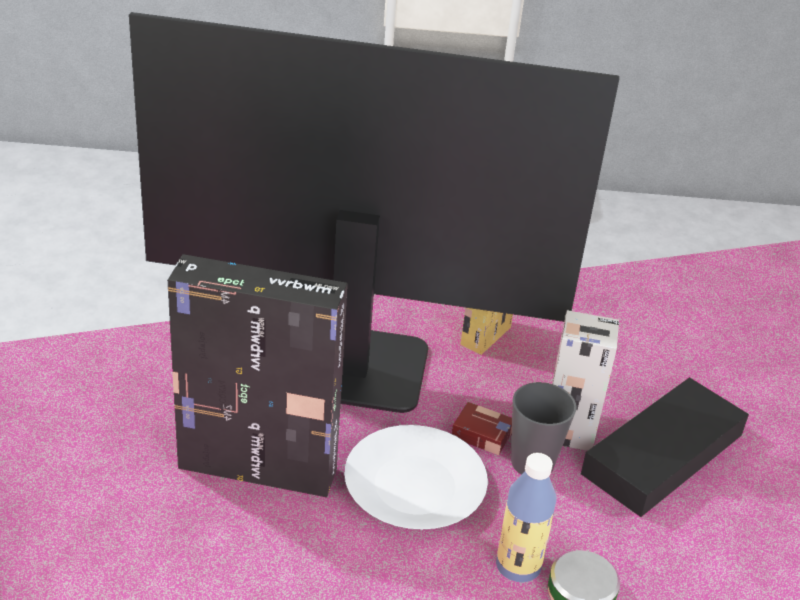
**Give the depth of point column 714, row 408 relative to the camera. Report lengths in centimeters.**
168cm.

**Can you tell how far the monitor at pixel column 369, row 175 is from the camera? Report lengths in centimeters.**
155cm.

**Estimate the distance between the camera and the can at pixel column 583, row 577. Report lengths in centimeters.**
143cm.

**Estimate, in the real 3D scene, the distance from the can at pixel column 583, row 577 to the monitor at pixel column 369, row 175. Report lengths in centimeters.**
58cm.

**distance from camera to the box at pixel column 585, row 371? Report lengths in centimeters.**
157cm.

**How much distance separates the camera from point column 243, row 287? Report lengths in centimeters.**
138cm.

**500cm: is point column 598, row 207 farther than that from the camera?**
No.

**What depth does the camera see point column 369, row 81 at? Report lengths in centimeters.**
147cm.

